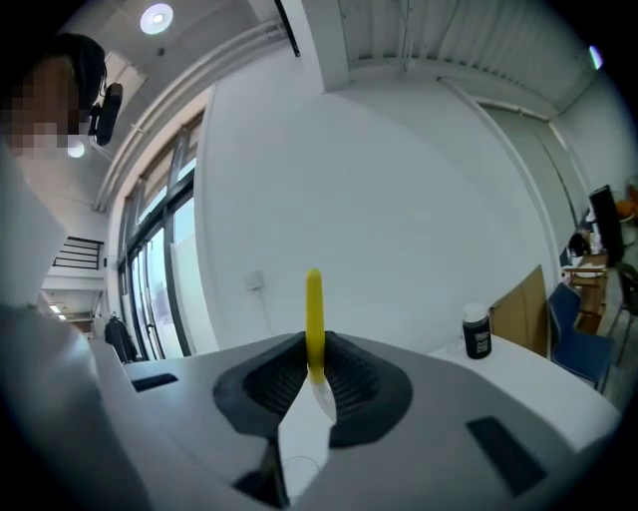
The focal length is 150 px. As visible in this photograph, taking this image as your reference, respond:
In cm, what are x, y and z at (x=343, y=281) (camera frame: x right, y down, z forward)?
(10.6, 9.7, 61.4)

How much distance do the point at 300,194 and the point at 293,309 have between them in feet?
1.79

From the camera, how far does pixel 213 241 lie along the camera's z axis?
790 millimetres

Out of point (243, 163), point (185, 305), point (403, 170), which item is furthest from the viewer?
point (185, 305)

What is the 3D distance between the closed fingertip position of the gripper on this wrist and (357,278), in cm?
52.5

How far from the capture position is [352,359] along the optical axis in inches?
2.83

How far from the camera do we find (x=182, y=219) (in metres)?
1.43

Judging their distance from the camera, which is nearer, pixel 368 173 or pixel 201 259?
pixel 368 173

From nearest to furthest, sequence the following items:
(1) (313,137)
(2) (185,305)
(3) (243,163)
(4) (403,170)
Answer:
(4) (403,170)
(1) (313,137)
(3) (243,163)
(2) (185,305)

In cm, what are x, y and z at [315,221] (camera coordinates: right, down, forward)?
(-1.0, -16.9, 66.6)

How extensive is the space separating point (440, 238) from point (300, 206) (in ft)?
2.11

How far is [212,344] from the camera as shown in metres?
1.14

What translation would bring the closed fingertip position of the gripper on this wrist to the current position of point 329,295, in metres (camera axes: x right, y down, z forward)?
(0.056, 0.104, 0.515)

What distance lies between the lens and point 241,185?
781 millimetres

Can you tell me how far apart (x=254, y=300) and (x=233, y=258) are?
0.25 m

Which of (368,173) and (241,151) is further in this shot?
(241,151)

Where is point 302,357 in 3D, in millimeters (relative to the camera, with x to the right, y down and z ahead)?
(-11, 70, 95)

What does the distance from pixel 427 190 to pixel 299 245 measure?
64.5 cm

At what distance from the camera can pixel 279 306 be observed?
668 mm

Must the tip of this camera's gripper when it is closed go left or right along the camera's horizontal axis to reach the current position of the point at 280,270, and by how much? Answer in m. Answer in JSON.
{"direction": "left", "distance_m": 0.164}

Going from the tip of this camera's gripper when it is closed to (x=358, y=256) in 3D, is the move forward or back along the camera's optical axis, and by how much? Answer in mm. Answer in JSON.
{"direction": "forward", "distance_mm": 504}

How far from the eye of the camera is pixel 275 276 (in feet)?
2.25

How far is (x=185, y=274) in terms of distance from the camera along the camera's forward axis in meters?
1.29

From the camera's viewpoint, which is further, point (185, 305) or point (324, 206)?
point (185, 305)

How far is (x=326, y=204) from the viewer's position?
66.2cm

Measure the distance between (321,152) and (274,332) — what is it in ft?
3.09

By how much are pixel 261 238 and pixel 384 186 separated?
0.63m
